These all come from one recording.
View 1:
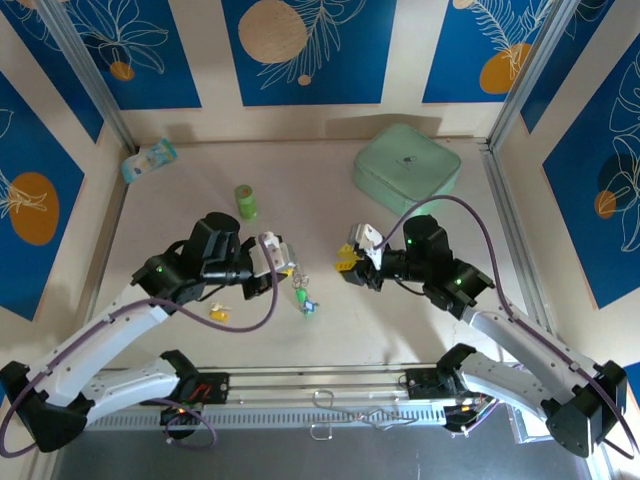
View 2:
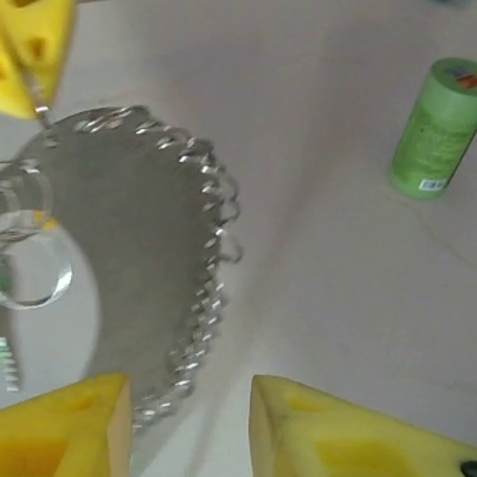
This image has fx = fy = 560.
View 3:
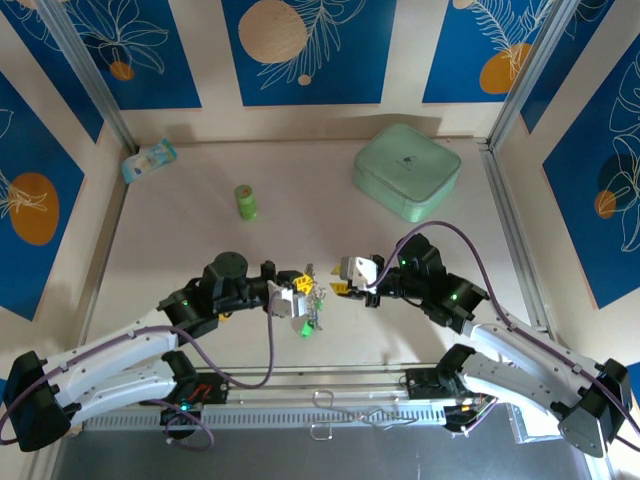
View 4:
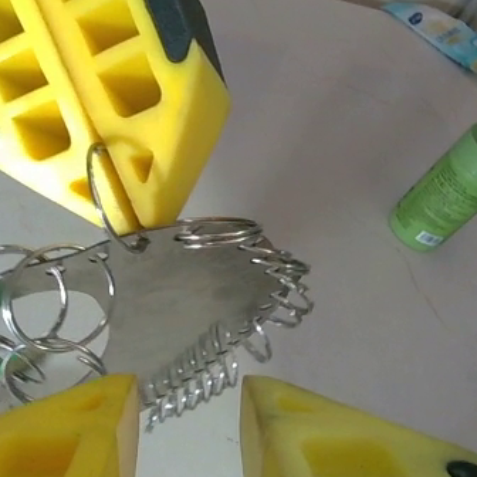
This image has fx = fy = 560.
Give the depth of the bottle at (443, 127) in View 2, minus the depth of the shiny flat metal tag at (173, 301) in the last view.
28.0 centimetres.

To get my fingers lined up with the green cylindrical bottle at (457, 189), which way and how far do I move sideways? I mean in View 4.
20.0 centimetres right.

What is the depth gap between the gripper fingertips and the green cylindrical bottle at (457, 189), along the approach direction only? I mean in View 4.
30.8 centimetres.

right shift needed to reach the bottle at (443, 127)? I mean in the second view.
Yep.

